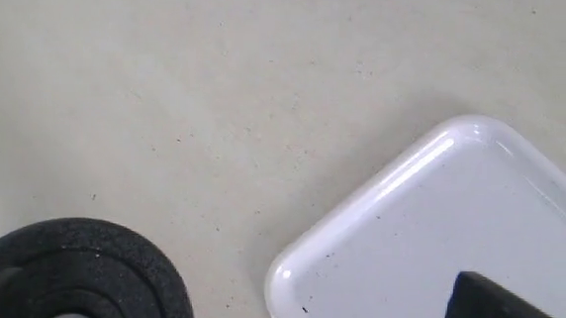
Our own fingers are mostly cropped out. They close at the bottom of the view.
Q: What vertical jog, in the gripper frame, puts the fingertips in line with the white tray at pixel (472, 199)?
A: down by 4.9 cm
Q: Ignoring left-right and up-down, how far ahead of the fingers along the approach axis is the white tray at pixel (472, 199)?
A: about 17.6 cm
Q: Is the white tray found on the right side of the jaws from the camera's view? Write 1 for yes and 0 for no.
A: 1
